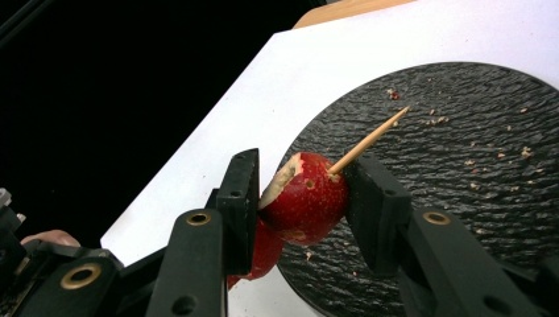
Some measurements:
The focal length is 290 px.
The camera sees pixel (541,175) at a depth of 14.6 centimetres.
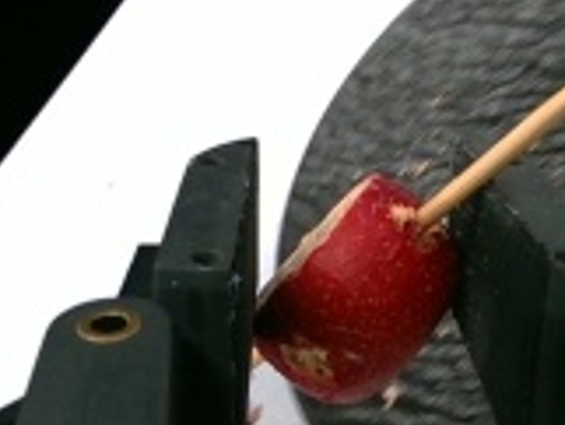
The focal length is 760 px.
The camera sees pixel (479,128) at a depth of 23.9 centimetres.
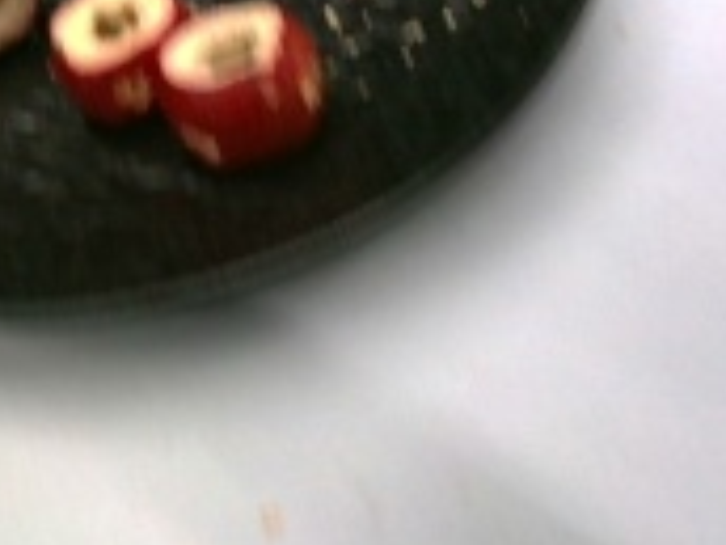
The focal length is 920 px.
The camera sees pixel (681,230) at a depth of 17.5 centimetres.
